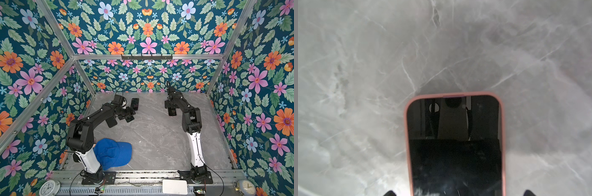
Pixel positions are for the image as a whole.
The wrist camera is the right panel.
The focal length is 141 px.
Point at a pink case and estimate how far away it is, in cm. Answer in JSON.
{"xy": [407, 146], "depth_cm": 11.6}
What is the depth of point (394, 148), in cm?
11.6
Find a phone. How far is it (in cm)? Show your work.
Position in the image: (454, 158)
Endpoints: (412, 173), (502, 170)
Apparent size = sqrt((502 - 412)**2 + (173 - 170)**2) = 90 px
True size ~ 7.6 cm
Depth = focal length * true size / apparent size = 141 * 7.6 / 90 = 11.9 cm
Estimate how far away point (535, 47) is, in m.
0.12
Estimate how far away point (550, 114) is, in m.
0.12
